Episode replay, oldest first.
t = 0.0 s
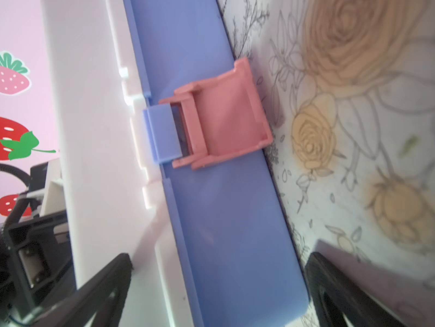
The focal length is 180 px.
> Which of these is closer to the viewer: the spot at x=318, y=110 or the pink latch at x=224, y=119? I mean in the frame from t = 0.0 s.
the spot at x=318, y=110
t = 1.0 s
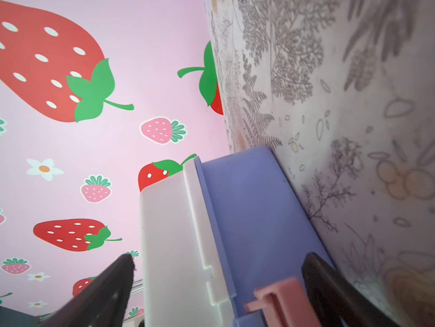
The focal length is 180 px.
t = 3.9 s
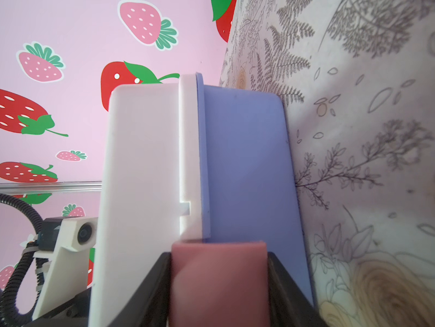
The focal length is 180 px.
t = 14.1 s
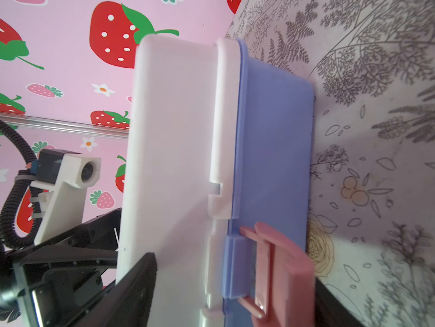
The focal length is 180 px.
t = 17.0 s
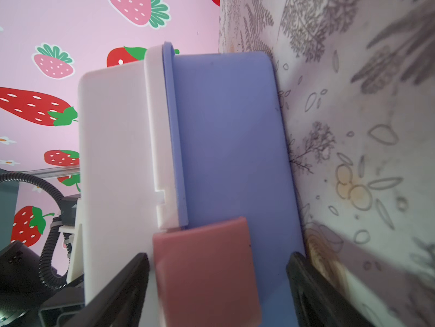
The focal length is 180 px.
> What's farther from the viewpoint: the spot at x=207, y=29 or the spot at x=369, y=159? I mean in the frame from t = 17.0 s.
the spot at x=207, y=29
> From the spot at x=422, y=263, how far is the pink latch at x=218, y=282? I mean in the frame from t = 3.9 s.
approx. 7.7 centimetres
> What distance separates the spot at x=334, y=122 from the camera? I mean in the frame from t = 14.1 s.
approx. 12.5 centimetres
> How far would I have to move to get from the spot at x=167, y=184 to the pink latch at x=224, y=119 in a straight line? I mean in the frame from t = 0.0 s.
approx. 4.8 centimetres
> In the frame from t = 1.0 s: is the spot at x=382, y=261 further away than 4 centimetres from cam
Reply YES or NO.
YES
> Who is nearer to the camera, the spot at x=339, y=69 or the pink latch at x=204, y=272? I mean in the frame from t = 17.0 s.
the spot at x=339, y=69
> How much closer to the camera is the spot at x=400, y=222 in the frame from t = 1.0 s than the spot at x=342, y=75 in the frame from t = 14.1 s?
5.7 centimetres
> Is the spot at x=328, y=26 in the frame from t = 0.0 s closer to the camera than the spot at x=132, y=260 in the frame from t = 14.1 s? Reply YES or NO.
YES
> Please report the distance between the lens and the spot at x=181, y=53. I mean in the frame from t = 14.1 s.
approx. 11.2 centimetres
